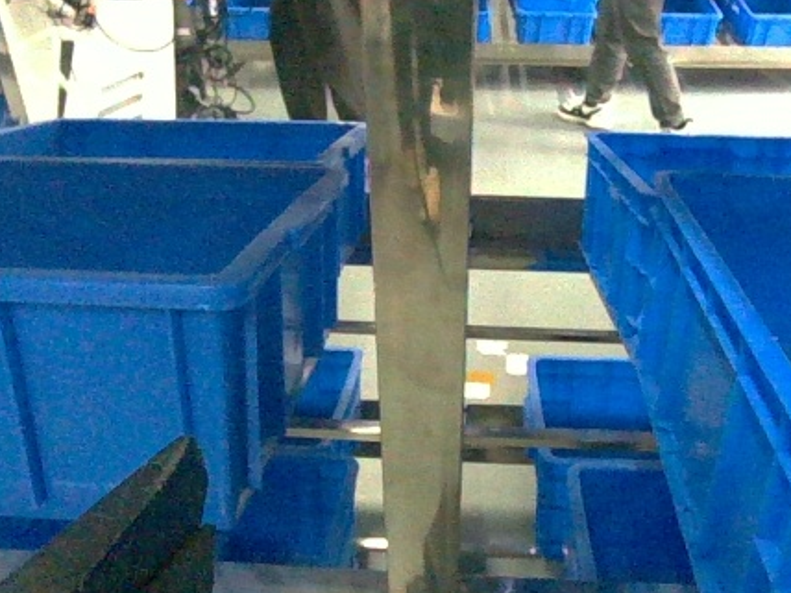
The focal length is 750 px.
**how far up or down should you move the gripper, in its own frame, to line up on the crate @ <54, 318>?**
Down 6.4 in

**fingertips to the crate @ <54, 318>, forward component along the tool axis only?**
About 10.9 in

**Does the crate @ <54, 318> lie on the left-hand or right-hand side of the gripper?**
Left

